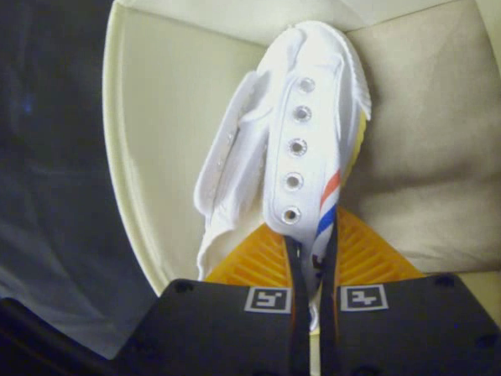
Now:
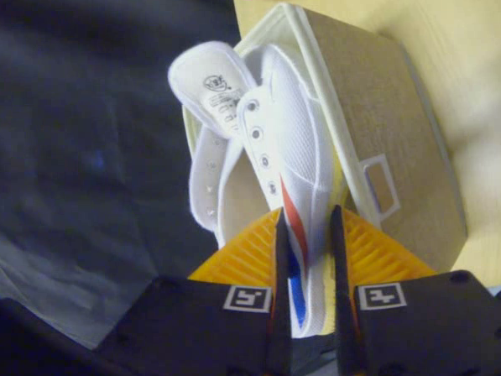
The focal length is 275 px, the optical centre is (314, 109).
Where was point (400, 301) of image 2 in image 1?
on the gripper
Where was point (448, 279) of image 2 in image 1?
on the gripper
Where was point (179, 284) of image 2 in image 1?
on the gripper
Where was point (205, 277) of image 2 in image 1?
on the gripper
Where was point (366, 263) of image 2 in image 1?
on the gripper
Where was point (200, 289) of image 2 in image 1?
on the gripper
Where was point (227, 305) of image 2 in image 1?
on the gripper
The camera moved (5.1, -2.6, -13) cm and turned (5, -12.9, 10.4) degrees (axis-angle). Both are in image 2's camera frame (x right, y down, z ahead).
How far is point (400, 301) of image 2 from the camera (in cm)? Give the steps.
Same point in image 1: it moves with the camera, so can't triangulate
Depth ≈ 5.8 cm
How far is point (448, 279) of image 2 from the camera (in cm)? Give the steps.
Same point in image 1: it moves with the camera, so can't triangulate
Depth ≈ 6.5 cm
